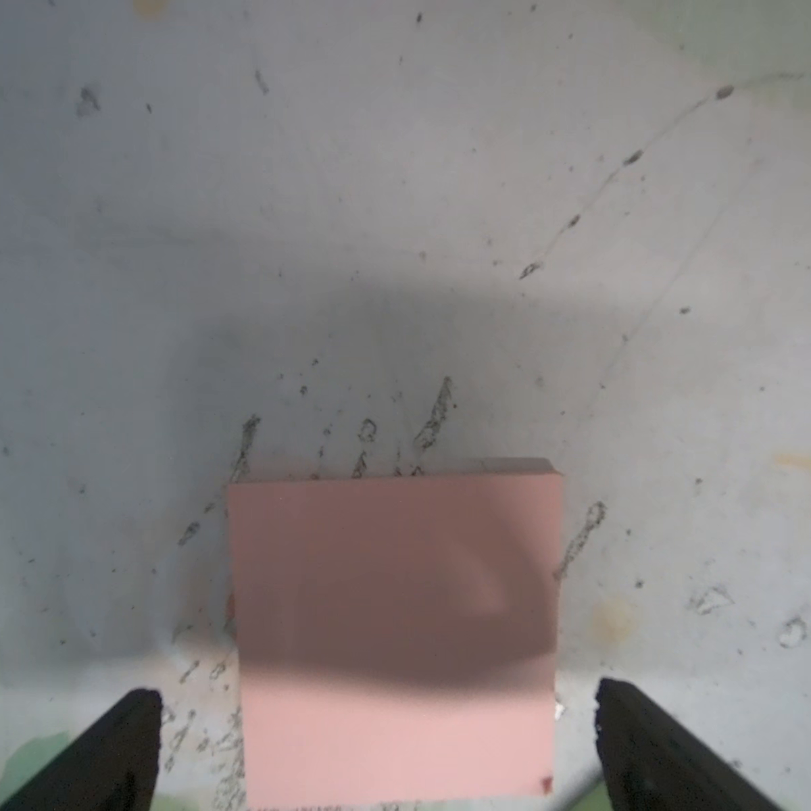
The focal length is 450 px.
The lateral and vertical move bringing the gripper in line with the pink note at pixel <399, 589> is 0.4 centimetres to the right and 1.5 centimetres up.
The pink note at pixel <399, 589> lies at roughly 9.9 centimetres from the camera.
